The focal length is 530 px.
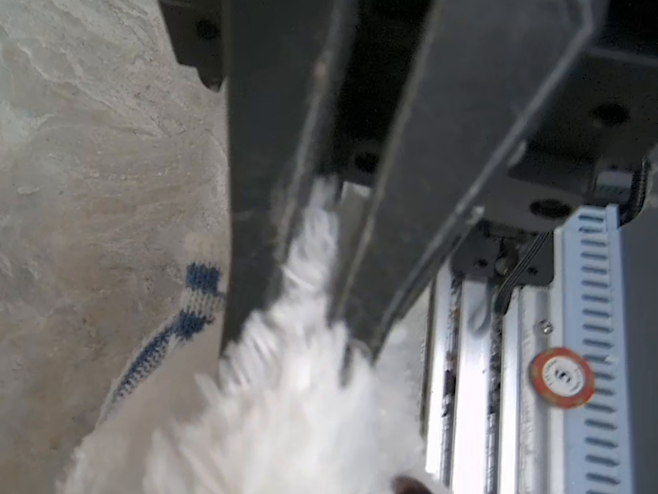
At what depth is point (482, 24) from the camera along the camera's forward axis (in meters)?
0.080

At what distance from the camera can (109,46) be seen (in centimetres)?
53.3

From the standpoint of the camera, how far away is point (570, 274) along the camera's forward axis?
44.6 centimetres

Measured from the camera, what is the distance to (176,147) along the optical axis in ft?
1.580

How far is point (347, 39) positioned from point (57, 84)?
0.521 metres

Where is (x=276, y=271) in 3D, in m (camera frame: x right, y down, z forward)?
(-0.008, 0.004, 0.078)

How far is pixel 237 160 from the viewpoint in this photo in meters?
0.080

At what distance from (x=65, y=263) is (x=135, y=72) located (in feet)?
0.672

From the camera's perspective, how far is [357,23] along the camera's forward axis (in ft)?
0.301

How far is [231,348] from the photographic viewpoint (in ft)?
0.238

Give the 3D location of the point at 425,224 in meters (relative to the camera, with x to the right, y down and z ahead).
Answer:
(0.013, -0.003, 0.080)

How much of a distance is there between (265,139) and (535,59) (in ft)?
0.123

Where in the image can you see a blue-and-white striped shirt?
[180,315]

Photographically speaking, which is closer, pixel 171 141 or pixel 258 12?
pixel 258 12

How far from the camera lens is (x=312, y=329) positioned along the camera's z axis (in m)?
0.074

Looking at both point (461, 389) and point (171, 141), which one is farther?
point (171, 141)

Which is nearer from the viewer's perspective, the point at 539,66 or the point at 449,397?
the point at 539,66
